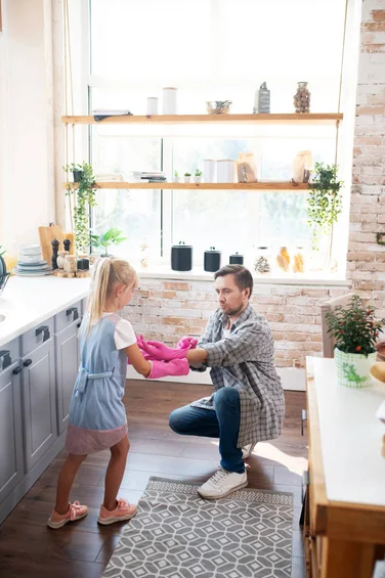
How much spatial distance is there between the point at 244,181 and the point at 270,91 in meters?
0.72

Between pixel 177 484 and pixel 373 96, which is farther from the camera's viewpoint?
pixel 373 96

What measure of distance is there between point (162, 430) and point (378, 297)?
5.63 feet

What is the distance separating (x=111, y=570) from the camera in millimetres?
2176

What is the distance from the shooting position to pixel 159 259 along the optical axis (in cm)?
460

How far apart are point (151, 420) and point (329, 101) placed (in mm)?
2597

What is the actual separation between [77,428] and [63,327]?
32.1 inches

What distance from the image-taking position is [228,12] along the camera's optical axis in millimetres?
4293

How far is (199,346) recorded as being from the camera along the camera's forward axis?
275 centimetres

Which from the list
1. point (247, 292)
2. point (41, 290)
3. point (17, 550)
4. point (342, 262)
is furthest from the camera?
point (342, 262)

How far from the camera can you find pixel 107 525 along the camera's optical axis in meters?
2.47

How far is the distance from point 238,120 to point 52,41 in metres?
1.45

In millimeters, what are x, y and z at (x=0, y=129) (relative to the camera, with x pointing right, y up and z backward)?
(-1334, 1110, -4060)

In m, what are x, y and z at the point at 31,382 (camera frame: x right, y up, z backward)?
(-0.74, -0.42, -2.65)

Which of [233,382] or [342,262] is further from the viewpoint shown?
[342,262]

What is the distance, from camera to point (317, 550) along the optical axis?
1639 millimetres

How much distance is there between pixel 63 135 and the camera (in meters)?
4.27

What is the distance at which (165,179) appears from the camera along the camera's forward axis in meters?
4.26

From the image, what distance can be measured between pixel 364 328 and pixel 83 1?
11.9 ft

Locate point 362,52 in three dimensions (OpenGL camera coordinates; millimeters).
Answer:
(1084, 1504, -3715)

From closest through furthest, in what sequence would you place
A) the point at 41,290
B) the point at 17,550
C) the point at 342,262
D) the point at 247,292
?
the point at 17,550
the point at 247,292
the point at 41,290
the point at 342,262

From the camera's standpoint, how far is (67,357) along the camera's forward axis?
312cm

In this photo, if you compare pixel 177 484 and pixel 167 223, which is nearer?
pixel 177 484
